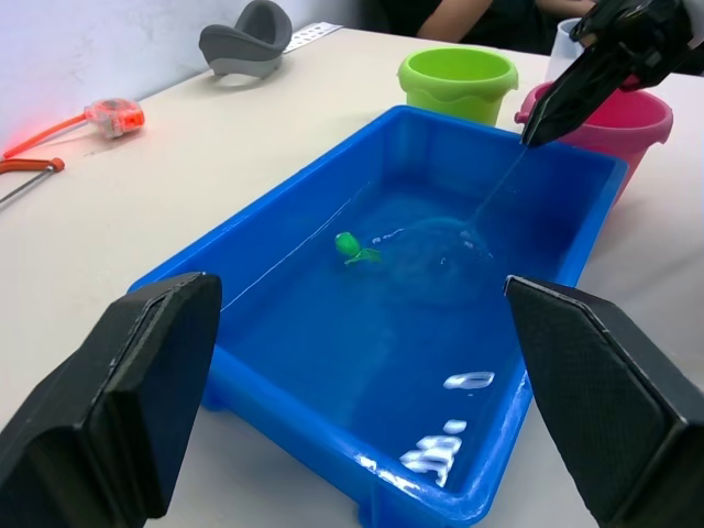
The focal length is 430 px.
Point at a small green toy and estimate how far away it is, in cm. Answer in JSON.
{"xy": [348, 246], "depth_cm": 32.2}
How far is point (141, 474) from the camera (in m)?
0.064
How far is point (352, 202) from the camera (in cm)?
36.5
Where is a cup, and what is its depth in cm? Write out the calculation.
Location: (451, 92)
Opposite edges: (401, 66), (506, 92)
Apparent span = sqrt((506 - 401)^2 + (92 - 66)^2) = 108 px
Real span: about 10.5 cm
Depth = focal length * real span / apparent span = 430 * 10.5 / 108 = 41.8 cm
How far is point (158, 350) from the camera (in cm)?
6.4
